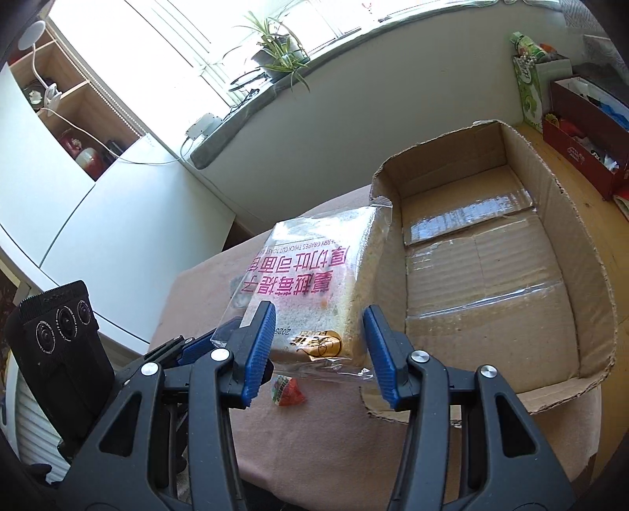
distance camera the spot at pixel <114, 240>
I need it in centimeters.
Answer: 51.0 centimeters.
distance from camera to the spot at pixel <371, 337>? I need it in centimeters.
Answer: Around 9.6 centimeters.
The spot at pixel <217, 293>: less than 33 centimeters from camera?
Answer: no
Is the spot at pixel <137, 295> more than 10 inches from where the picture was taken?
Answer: yes
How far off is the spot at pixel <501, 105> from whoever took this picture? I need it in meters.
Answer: About 0.498 meters from the camera.
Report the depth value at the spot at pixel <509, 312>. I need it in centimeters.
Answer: Roughly 14.3 centimeters.
